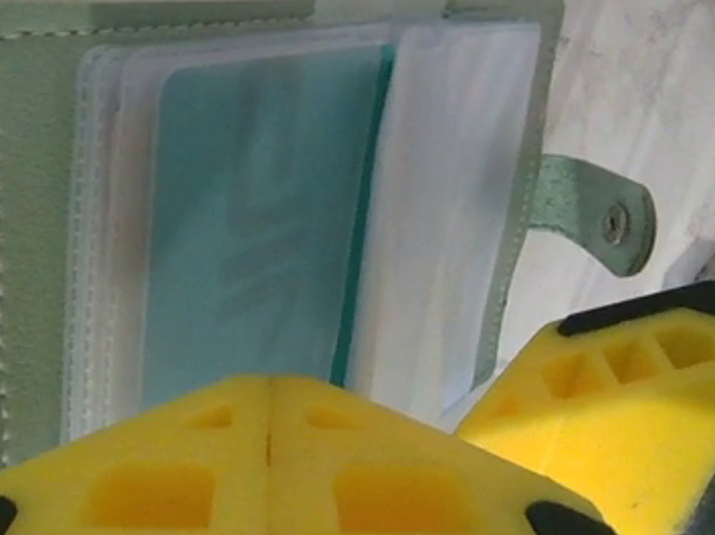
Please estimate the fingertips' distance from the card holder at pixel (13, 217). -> 3.9 cm from the fingertips.
